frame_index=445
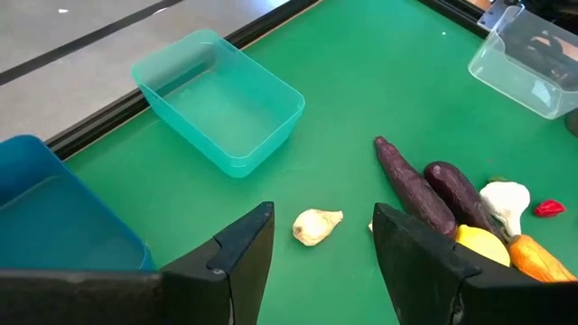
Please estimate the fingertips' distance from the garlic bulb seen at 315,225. About 21.1 cm
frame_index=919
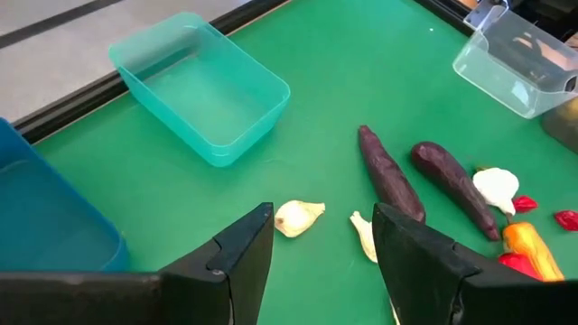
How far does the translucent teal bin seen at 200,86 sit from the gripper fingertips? About 34.2 cm
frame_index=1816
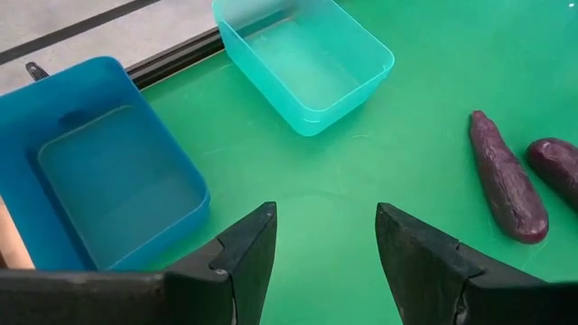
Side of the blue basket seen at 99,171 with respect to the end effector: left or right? Left
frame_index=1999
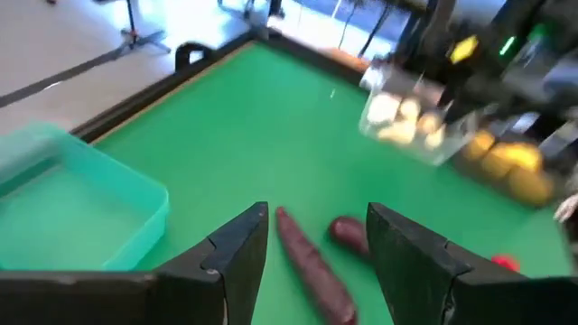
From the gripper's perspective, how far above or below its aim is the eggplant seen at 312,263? Down by 15.5 cm
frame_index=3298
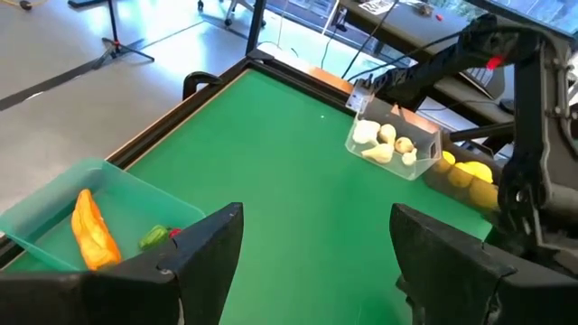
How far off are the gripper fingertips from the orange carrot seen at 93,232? About 36.2 cm
